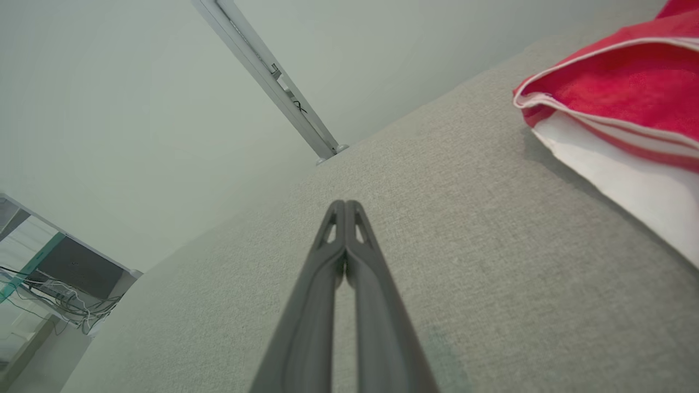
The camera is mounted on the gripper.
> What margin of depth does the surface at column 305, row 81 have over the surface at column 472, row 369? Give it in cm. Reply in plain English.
About 50.9 centimeters.
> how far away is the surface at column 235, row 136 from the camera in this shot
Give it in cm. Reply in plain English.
About 71.9 centimeters.
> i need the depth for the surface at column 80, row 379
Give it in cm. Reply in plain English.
Looks like 38.5 centimeters.
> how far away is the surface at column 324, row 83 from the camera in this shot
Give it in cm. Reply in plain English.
Looks like 65.0 centimeters.
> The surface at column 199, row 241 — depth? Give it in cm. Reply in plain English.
Around 51.8 centimeters.
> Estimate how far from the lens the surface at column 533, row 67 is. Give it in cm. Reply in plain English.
It's roughly 29.5 centimeters from the lens.
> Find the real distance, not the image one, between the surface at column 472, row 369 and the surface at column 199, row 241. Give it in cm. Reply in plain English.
My estimate is 52.2 centimeters.
